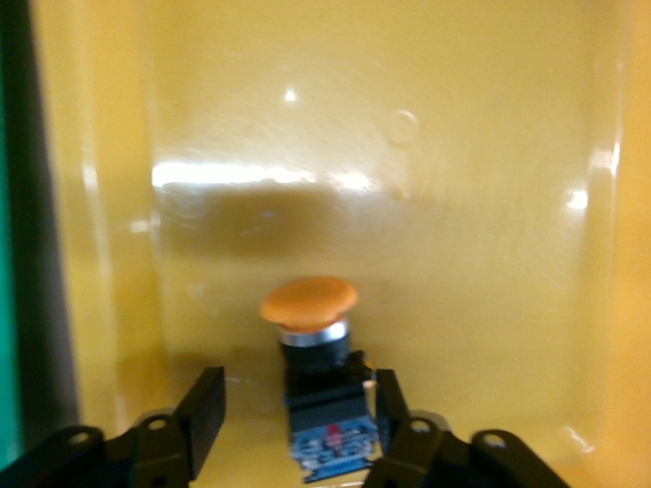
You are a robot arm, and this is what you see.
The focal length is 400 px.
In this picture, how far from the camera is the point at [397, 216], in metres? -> Roughly 0.182 m from the viewpoint.
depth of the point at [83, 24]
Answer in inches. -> Looks like 5.3 in.
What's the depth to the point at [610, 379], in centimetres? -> Somewhere near 20.3 cm.
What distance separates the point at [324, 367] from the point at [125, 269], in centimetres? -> Around 8.8 cm, point to point.
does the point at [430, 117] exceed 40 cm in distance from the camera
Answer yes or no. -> No
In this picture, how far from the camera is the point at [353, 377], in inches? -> It's 6.4 in away.
